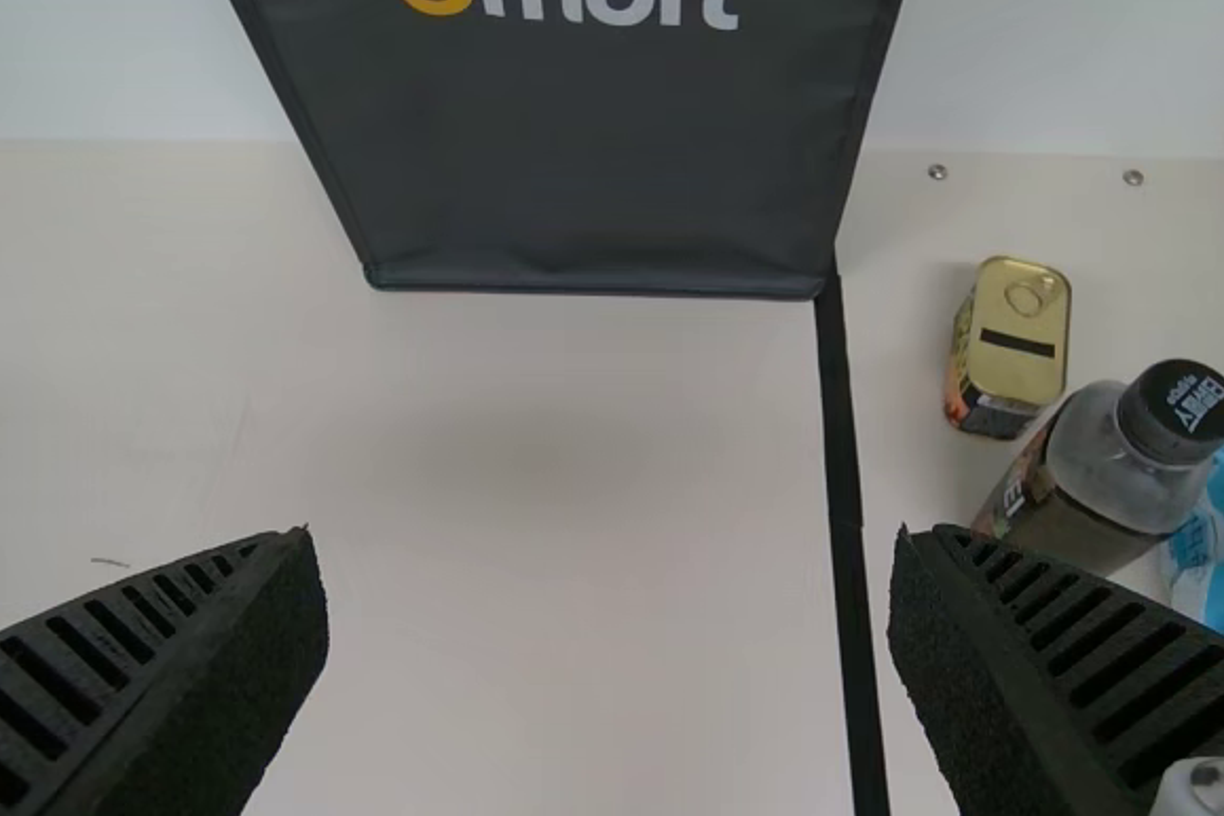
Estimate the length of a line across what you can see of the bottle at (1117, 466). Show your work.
Actual span ≈ 6.6 cm
Edge pixels: (1054, 419), (1184, 517)
Span in the image = √((1184 − 1054)² + (517 − 419)²) = 163 px
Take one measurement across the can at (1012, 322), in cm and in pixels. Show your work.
Actual span ≈ 11.0 cm
Edge pixels: (999, 438), (1020, 260)
Span in the image = √((1020 − 999)² + (438 − 260)²) = 179 px
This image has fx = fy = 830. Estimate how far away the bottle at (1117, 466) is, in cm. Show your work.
Distance from the camera = focal length × actual span ÷ span in the image = 830 × 6.6 ÷ 163 = 33.6 cm
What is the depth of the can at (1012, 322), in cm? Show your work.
Distance from the camera = focal length × actual span ÷ span in the image = 830 × 11.0 ÷ 179 = 51.0 cm
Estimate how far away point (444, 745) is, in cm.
42.2
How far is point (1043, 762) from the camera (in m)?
0.07
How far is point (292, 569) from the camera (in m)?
0.10
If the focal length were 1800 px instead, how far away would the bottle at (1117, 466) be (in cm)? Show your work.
Distance from the camera = focal length × actual span ÷ span in the image = 1800 × 6.6 ÷ 163 = 72.9 cm
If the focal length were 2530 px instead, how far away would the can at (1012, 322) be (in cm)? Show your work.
Distance from the camera = focal length × actual span ÷ span in the image = 2530 × 11.0 ÷ 179 = 155.5 cm
